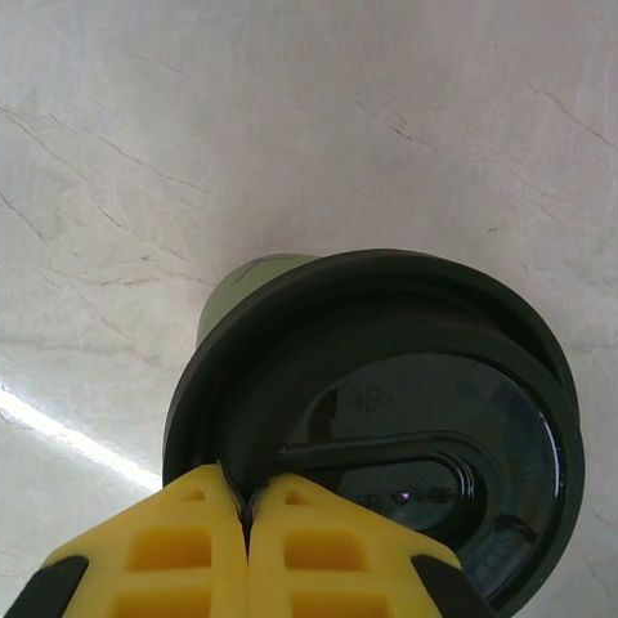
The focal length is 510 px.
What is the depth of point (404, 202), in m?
0.203
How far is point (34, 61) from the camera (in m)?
0.172
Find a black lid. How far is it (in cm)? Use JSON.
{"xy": [388, 376], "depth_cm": 8.4}
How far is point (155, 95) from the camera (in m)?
0.180
